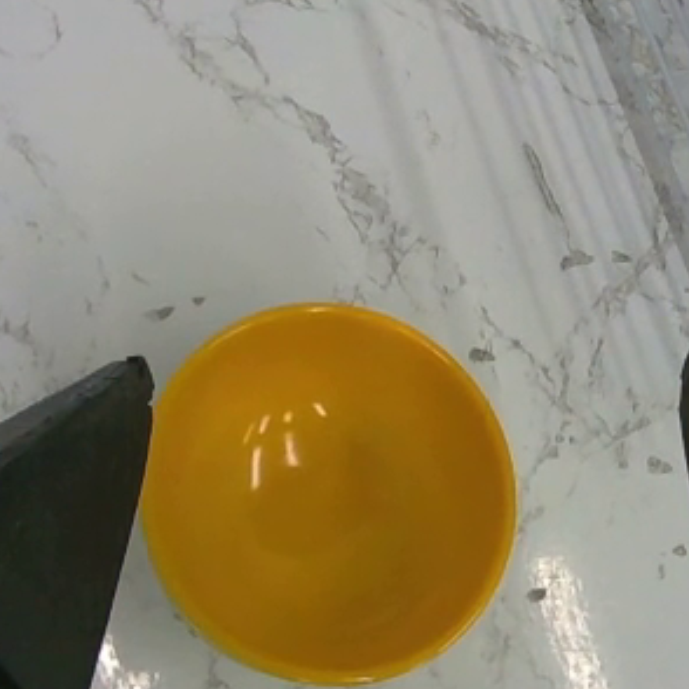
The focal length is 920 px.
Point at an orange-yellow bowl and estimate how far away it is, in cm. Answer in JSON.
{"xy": [329, 495], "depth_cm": 30.6}
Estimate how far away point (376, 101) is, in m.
0.40
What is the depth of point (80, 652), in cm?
11.9
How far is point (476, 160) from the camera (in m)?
0.40
